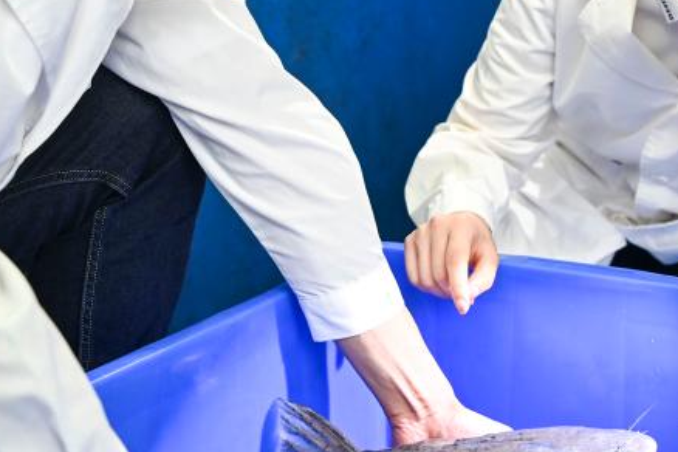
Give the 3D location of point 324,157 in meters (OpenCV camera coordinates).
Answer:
(-0.01, -0.06, 0.93)

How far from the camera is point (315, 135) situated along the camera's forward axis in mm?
930

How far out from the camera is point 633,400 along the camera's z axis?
3.24 feet

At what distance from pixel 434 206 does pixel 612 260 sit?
0.94 feet

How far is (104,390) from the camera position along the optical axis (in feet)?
2.57

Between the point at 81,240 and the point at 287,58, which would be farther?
the point at 287,58

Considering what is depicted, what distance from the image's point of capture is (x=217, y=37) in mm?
915

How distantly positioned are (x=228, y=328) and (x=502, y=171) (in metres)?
0.42

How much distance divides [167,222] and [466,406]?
36cm

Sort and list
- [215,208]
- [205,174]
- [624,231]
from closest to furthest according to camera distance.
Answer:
[205,174]
[624,231]
[215,208]

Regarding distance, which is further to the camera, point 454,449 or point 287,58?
point 287,58

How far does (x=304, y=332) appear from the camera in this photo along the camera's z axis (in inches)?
39.2

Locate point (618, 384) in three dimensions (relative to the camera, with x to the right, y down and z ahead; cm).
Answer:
(27, 15, 99)

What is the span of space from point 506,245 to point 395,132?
42 cm

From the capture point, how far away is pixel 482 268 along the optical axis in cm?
99

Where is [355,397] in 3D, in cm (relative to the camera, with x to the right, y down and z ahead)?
(2, 17, 107)

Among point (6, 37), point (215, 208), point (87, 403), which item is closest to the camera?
point (87, 403)

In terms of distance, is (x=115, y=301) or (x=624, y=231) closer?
(x=115, y=301)

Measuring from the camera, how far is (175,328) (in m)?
1.46

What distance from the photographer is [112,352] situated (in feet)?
3.28

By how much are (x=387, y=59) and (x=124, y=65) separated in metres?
0.70

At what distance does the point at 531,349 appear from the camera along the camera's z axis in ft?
3.39

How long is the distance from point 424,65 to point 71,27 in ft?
2.98
